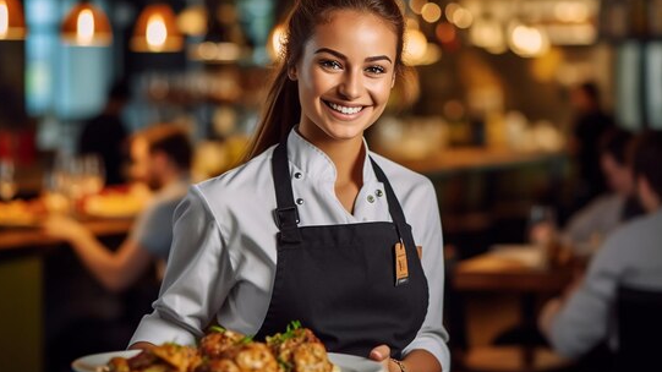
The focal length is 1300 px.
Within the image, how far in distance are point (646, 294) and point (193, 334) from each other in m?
2.17

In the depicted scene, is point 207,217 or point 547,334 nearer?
point 207,217

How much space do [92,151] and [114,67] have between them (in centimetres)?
810

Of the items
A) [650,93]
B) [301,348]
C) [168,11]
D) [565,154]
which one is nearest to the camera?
[301,348]

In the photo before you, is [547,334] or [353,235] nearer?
[353,235]

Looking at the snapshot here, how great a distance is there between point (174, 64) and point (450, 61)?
3.95 meters

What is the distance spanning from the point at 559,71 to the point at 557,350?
13.4m

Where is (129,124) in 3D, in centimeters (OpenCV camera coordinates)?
(-282, -86, 1816)

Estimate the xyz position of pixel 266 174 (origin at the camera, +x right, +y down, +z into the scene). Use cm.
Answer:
(-11, -2, 223)

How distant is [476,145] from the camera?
1460 cm

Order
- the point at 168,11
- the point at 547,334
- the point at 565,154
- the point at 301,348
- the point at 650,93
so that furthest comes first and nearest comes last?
1. the point at 565,154
2. the point at 650,93
3. the point at 168,11
4. the point at 547,334
5. the point at 301,348

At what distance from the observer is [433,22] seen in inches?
420

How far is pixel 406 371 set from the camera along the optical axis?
2.21m

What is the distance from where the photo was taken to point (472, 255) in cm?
830

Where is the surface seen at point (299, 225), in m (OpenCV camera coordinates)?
(-0.05, 0.07, 2.17)

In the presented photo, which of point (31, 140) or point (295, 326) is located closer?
point (295, 326)

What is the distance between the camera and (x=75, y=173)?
23.8 feet

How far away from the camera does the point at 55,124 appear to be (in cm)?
1799

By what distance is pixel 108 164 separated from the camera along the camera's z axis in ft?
35.4

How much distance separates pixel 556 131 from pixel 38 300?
39.9ft

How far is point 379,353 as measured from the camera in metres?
2.05

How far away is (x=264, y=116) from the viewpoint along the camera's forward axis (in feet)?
8.00

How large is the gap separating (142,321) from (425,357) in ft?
1.63
